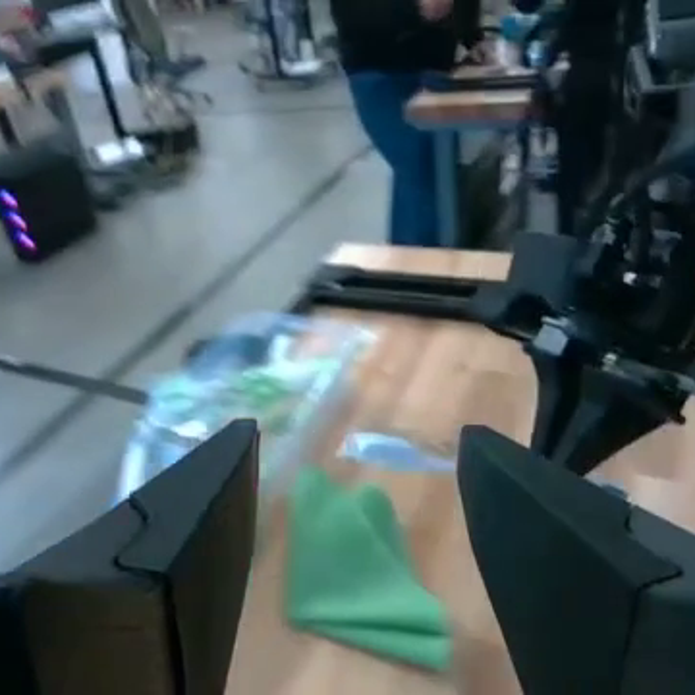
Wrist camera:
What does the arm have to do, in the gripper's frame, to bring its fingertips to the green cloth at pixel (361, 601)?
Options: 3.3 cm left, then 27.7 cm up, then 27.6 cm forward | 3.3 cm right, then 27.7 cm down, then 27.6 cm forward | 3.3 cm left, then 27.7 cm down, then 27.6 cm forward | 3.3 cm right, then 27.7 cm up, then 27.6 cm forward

3.3 cm right, then 27.7 cm down, then 27.6 cm forward

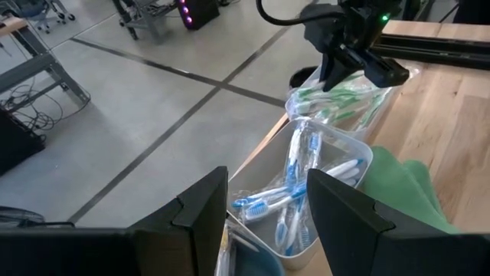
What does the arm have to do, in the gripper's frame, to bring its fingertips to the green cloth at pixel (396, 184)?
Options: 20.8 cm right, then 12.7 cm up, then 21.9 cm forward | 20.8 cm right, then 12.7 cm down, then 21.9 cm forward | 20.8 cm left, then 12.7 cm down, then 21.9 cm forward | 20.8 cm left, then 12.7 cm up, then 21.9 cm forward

20.8 cm right, then 12.7 cm down, then 21.9 cm forward

